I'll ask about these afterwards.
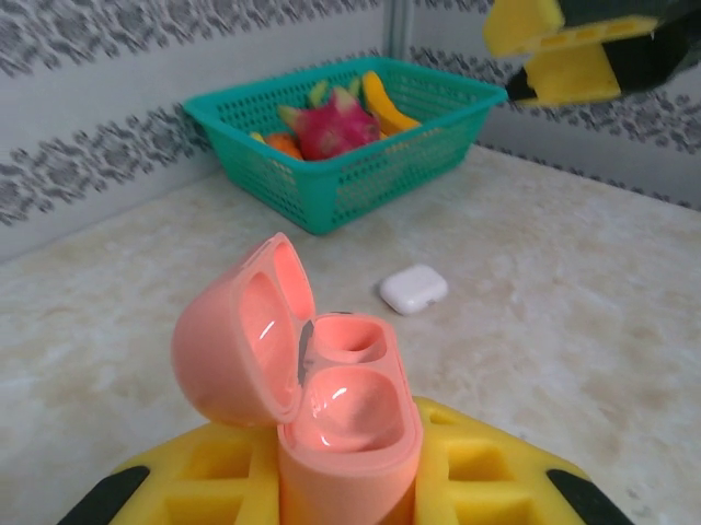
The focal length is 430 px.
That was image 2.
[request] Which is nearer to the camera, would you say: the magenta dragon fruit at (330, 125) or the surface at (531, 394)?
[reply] the surface at (531, 394)
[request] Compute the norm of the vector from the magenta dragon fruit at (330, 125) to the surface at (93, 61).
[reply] 25.5 cm
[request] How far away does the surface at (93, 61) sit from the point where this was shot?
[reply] 43.8 cm
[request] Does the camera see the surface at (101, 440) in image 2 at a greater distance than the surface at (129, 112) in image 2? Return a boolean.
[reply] false
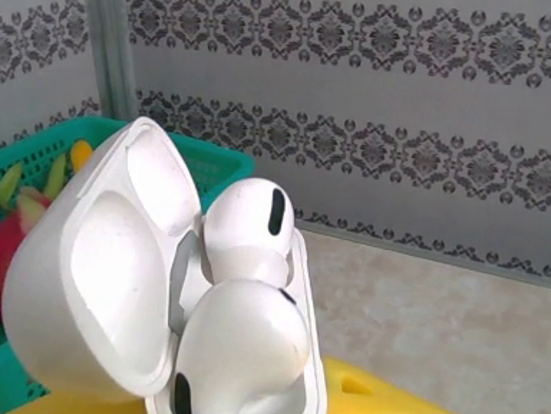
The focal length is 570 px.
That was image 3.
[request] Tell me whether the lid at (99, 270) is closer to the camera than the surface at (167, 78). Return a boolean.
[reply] true
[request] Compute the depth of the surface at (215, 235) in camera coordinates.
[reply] 7.6 cm
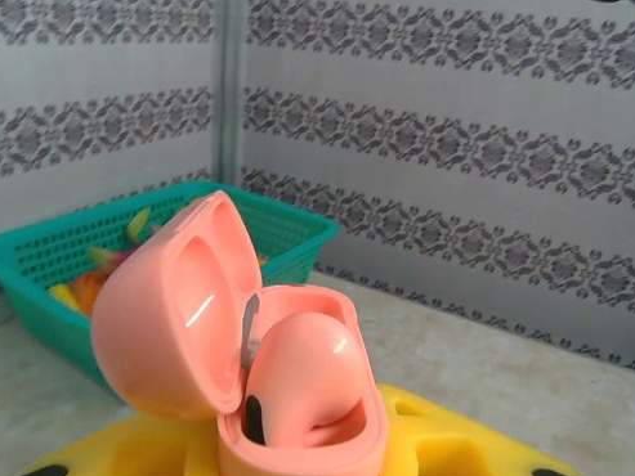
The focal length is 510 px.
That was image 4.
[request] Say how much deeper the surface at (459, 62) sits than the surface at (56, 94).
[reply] 9.8 cm
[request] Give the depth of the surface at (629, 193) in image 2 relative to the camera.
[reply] 56.3 cm
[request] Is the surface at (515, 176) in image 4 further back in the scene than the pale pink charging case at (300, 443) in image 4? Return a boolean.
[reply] true
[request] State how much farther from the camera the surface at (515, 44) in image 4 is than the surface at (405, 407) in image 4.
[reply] 53.7 cm
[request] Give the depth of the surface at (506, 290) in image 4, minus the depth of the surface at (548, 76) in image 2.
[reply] 45.7 cm
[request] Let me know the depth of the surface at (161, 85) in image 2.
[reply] 50.1 cm
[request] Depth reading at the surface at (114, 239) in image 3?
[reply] 6.8 cm
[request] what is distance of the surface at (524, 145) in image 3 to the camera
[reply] 60.0 cm
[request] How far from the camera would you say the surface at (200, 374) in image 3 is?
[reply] 6.3 cm
